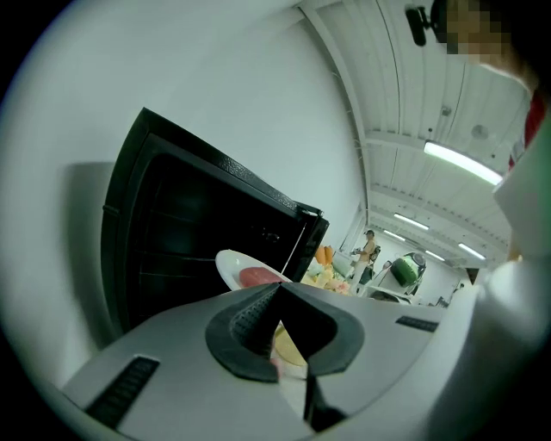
Q: Which object, the point at <327, 178> or the point at <390, 169>, has more distance to the camera? Answer in a sentence.
A: Given the point at <327, 178> and the point at <390, 169>, the farther one from the lens is the point at <390, 169>.
Q: Which object, the point at <328, 268> or the point at <292, 183>, has more distance to the camera? Answer in a sentence.
A: Given the point at <328, 268> and the point at <292, 183>, the farther one from the lens is the point at <292, 183>.
Q: Which object, the point at <351, 165> or the point at <273, 154>, has more distance to the camera? Answer in a sentence.
A: Given the point at <351, 165> and the point at <273, 154>, the farther one from the lens is the point at <351, 165>.
Q: How far off is the point at <351, 165> from the point at <273, 154>? Answer in a sentence.
A: The distance of the point at <273, 154> from the point at <351, 165> is about 186 cm.
Q: Tell me the distance from the camera to the point at <319, 137>. Answer in a sentence.
A: The photo places the point at <319, 137> at a depth of 122 cm.
Q: Report the point-to-point distance between the point at <319, 137> and the point at <327, 178>. Answer in a sentence.
A: The 3D distance between the point at <319, 137> and the point at <327, 178> comes to 58 cm.
Q: How far are the point at <390, 169> and the point at <292, 183> from each other? Answer in a sentence.
A: The distance from the point at <390, 169> to the point at <292, 183> is 267 cm.
